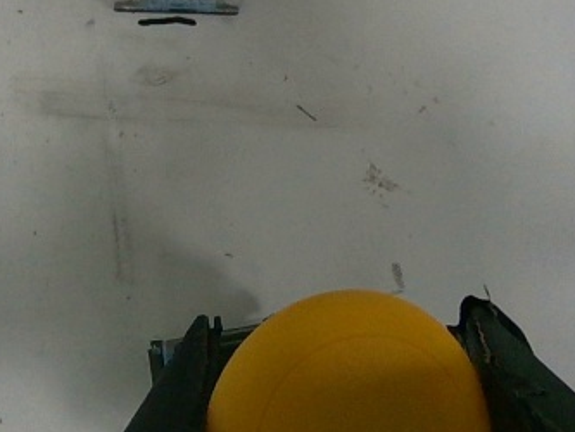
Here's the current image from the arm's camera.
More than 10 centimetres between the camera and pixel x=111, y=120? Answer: yep
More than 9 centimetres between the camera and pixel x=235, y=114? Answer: yep
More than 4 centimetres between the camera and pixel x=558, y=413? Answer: yep
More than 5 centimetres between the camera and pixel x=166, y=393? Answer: yep
